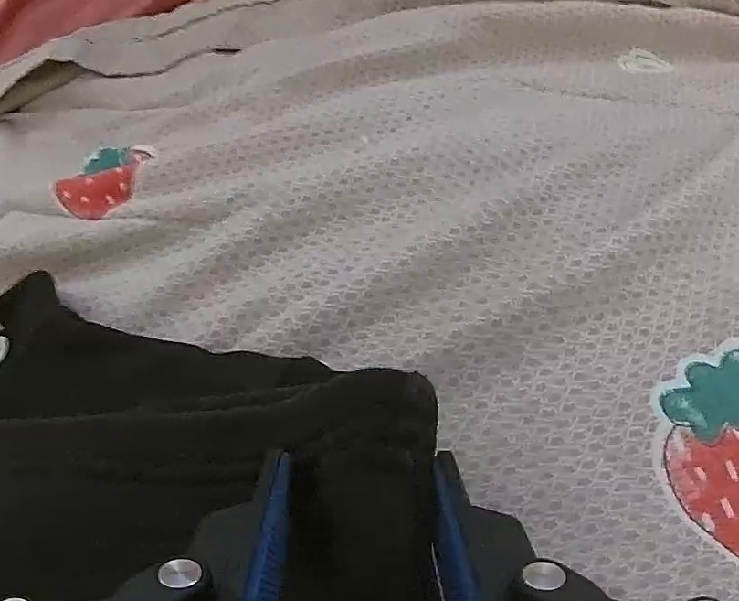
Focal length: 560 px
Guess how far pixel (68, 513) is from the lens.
Looking through the camera, pixel (68, 513) is about 12.6cm away.
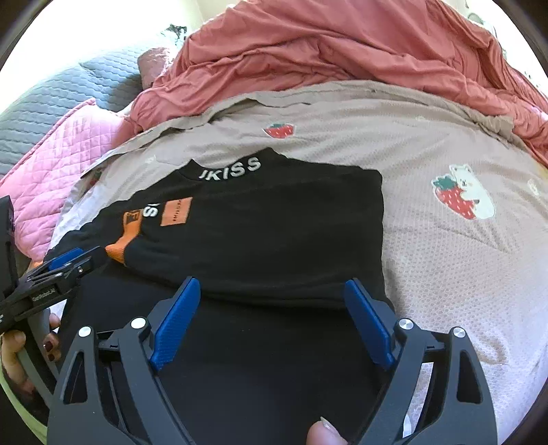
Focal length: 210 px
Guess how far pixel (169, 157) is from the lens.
Looking through the camera, pixel (169, 157) is about 39.2cm away.
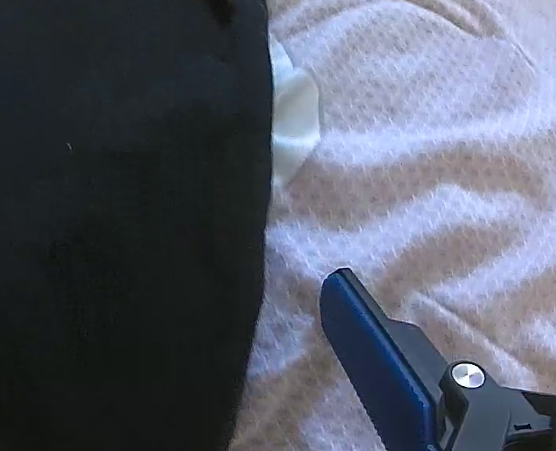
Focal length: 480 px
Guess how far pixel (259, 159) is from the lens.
Looking through the camera, pixel (259, 159) is about 13.1cm away.
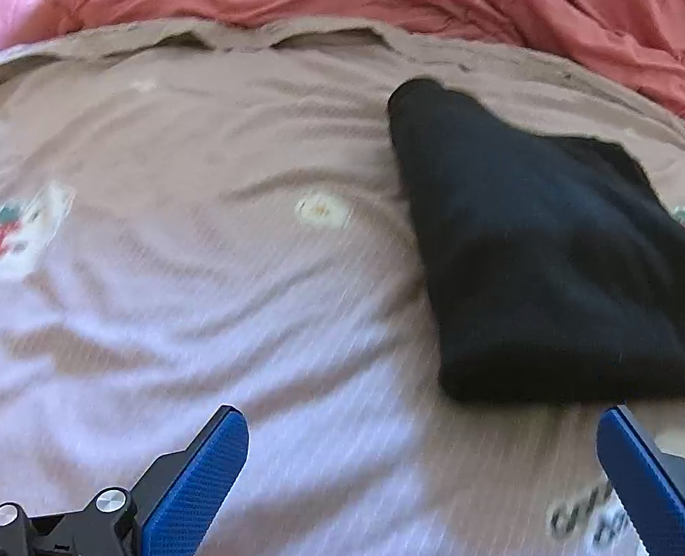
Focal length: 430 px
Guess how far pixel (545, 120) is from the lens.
Looking through the camera, pixel (545, 120) is about 40.7cm away.
